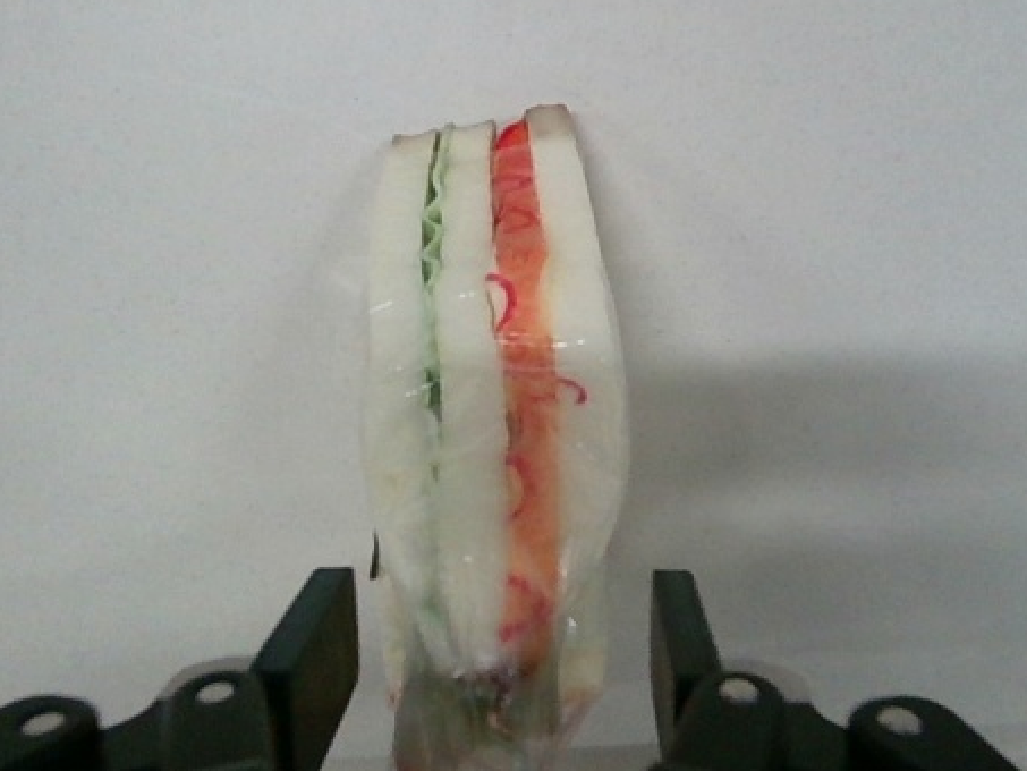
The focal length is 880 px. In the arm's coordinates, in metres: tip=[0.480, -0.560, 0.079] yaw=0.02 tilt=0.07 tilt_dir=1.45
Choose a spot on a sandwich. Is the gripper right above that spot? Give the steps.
Sandwich: at (497, 431)
Spot straight below the gripper: (507, 608)
Gap right in the picture: about 0.000 m
Gap up in the picture: about 0.034 m
Picture right, in the arm's axes = (cos(yaw), sin(yaw)) = (cos(0.02), sin(0.02)) = (1.000, 0.020)
Picture up, in the arm's axes = (-sin(yaw), cos(yaw)) = (-0.020, 1.000)
Move = gap right * picture right + gap up * picture up = 0.000 * (1.000, 0.020) + 0.034 * (-0.020, 1.000) = (-0.001, 0.034) m
Target = tip + move = (0.480, -0.560) + (-0.001, 0.034) = (0.479, -0.526) m
Length of the move = sqrt((-0.001)^2 + 0.034^2) = 0.034 m
Lined up (within 0.02 m)? 0.034 >= 0.02, so no
